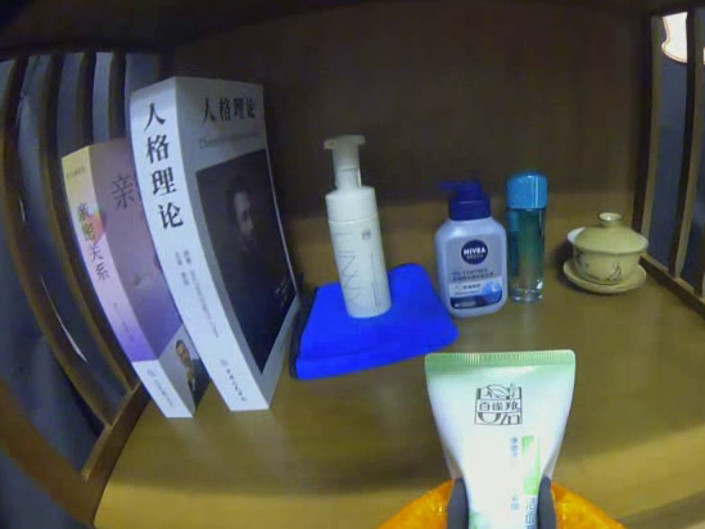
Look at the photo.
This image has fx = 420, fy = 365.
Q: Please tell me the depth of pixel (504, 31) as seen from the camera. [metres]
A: It's 0.353 meters away.
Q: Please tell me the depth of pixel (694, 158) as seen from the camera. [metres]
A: It's 0.288 meters away.
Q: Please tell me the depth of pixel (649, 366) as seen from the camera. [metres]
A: It's 0.245 meters away.
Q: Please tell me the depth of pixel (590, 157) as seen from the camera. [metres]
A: It's 0.401 meters away.
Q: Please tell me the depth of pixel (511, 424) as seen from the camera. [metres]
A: It's 0.121 meters away.
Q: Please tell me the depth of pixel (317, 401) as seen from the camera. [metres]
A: It's 0.299 meters away.
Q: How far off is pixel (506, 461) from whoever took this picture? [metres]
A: 0.112 meters.
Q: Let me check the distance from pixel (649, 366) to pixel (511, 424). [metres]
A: Just about 0.209 meters.
